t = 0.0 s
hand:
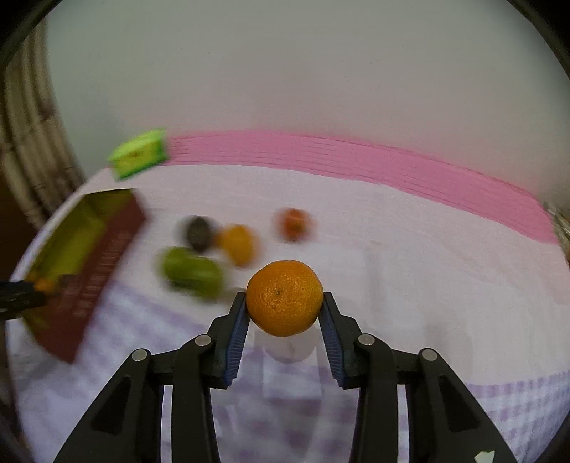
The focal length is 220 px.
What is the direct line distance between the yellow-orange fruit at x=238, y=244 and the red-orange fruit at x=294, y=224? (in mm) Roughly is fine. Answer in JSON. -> {"estimate_mm": 56}
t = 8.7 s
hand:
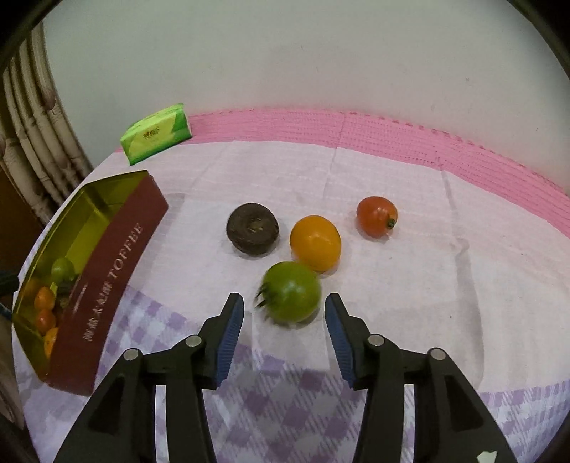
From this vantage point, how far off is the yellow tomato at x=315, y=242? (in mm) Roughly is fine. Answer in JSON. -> {"estimate_mm": 138}
